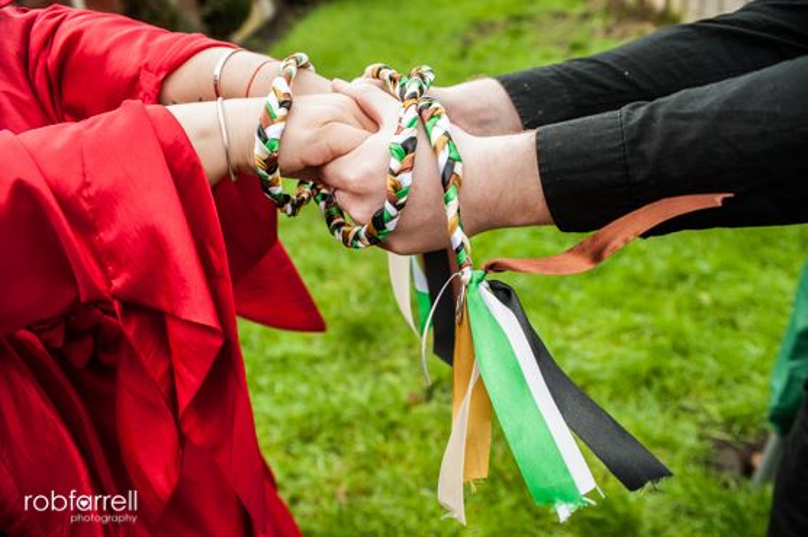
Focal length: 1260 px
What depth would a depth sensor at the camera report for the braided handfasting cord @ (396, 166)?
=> 1072 millimeters
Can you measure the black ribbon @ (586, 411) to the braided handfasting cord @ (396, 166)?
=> 264 millimeters
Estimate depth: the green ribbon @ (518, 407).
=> 1048 millimeters
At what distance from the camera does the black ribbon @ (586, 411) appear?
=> 1074 millimeters
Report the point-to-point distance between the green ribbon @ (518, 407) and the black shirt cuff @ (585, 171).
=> 204 millimeters
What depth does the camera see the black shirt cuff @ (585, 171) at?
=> 1055 millimeters
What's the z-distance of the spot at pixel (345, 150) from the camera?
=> 1125 millimeters
